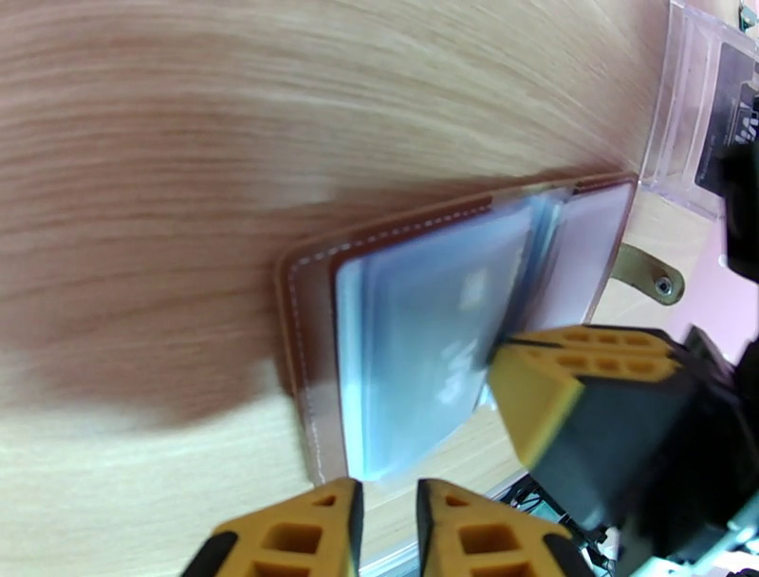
[request] Compared with the jaws, is the brown card holder at 304,313 on the left or the right? Tell me briefly.
[reply] From what I can see, left.
[request] Compute the distance along the gripper's forward axis from the finger tips to the brown card holder at 304,313. I need it in centimetres. Tell me briefly.
[reply] Close to 1.8 centimetres.
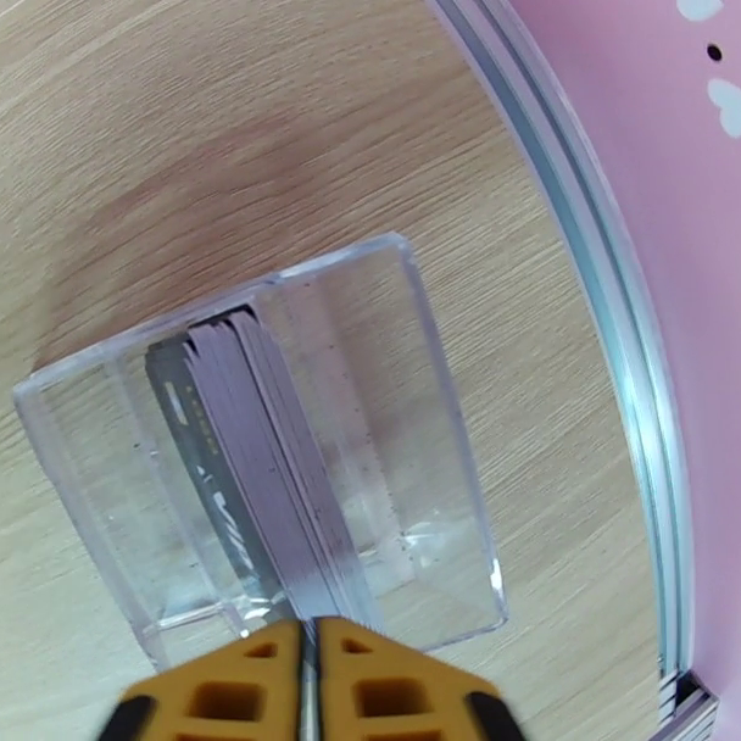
[request] Compared with the jaws, is the aluminium rail at 618,294 on the left or the right? Tell me briefly.
[reply] From what I can see, right.
[request] Compute the distance along the gripper's forward axis from the finger tips to the aluminium rail at 618,294. I need it in centimetres. Tell me briefly.
[reply] Close to 15.7 centimetres.
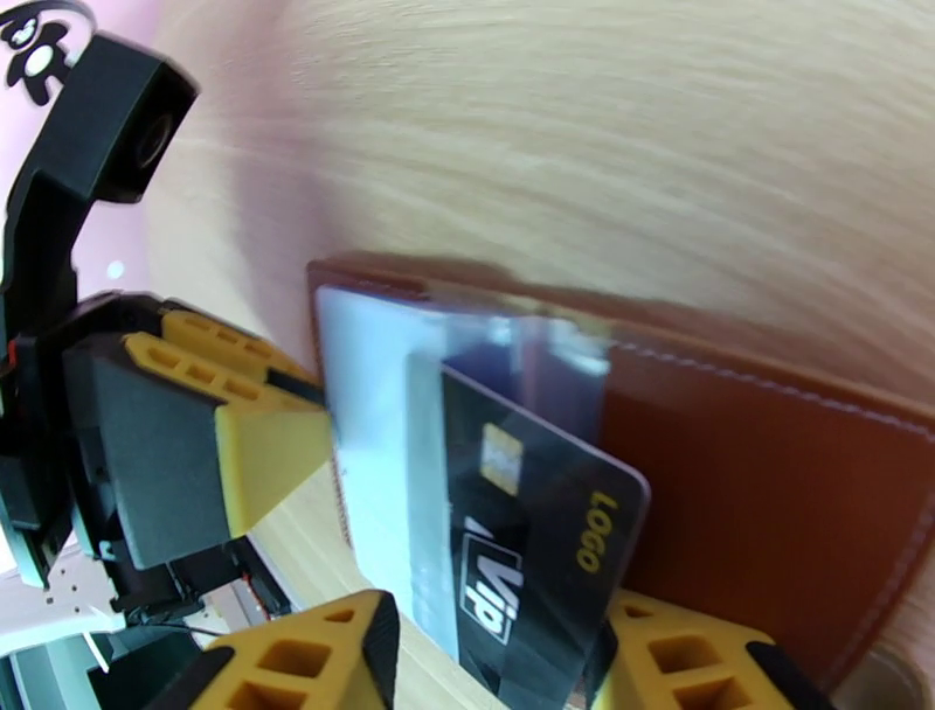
[request] Compared with the jaws, is the card holder at 759,489 on the left or the right? Tell me briefly.
[reply] From what I can see, right.
